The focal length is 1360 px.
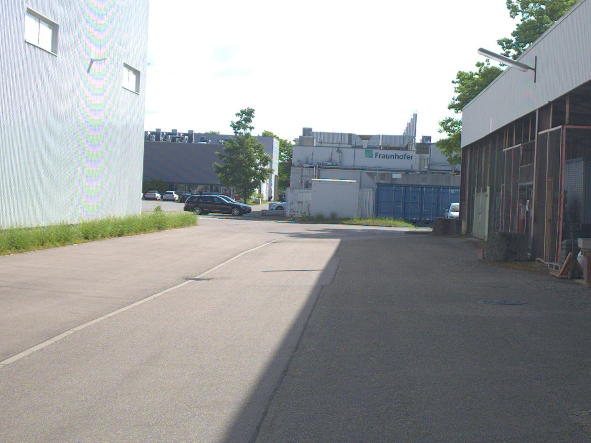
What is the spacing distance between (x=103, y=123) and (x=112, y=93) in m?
1.83

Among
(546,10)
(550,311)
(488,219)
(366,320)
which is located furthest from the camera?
(546,10)

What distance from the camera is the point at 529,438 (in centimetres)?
873

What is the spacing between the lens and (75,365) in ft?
40.0

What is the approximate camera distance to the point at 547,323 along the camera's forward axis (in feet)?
55.9

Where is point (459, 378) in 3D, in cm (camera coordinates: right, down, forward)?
(141, 134, 1167)

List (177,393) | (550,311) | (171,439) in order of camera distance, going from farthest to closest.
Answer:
(550,311)
(177,393)
(171,439)

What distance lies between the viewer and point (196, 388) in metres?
10.9

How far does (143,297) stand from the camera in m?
20.5

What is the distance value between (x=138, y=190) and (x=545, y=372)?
4664 cm

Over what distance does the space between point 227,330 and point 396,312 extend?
3.43 meters

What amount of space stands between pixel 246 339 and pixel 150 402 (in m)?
4.45

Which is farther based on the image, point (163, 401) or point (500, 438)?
point (163, 401)

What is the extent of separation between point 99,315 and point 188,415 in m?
7.95

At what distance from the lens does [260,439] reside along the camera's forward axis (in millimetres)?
8605

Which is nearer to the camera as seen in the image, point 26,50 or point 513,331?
point 513,331

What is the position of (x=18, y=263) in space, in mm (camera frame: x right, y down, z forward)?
(-5257, 796, 26074)

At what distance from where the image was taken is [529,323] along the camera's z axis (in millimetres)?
16945

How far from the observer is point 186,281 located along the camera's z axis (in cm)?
2482

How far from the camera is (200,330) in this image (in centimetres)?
1536

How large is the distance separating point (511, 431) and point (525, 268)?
842 inches

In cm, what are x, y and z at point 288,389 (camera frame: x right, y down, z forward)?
(-6, 132, 1084)

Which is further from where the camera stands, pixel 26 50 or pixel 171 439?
pixel 26 50
